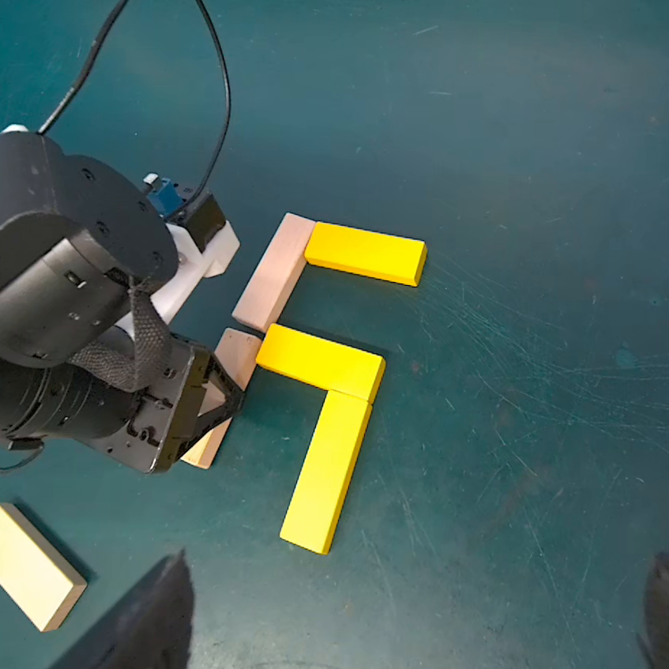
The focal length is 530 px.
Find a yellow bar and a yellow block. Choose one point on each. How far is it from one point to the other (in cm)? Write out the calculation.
Yellow bar: pixel (336, 367), depth ≈ 37.7 cm
Yellow block: pixel (320, 492), depth ≈ 34.6 cm
Difference across the image ≈ 7.3 cm
Depth difference = 37.7 − 34.6 = 3.1 cm
Total distance = √(difference across the image² + depth difference²) = √(7.3² + 3.1²) = 7.9 cm
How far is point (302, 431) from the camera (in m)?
0.376
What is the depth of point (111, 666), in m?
0.069
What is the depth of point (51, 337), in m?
0.217
